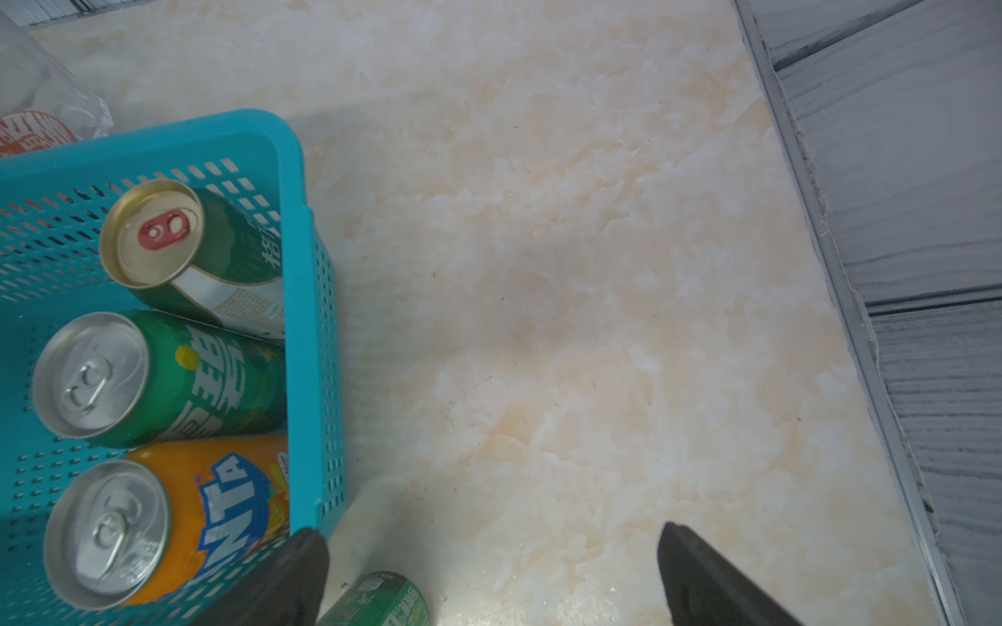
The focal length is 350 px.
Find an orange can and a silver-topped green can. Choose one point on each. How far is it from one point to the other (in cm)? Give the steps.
Orange can: at (162, 516), depth ≈ 14.7 cm
Silver-topped green can: at (189, 251), depth ≈ 16.8 cm
Gap in the image plane ≈ 10.8 cm
Depth gap = 16.8 - 14.7 = 2.1 cm
Straight-line distance = sqrt(gap in the image plane^2 + depth gap^2) = sqrt(10.8^2 + 2.1^2) = 11.0 cm
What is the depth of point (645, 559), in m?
0.233
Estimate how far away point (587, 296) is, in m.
0.268
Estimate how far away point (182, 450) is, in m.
0.169
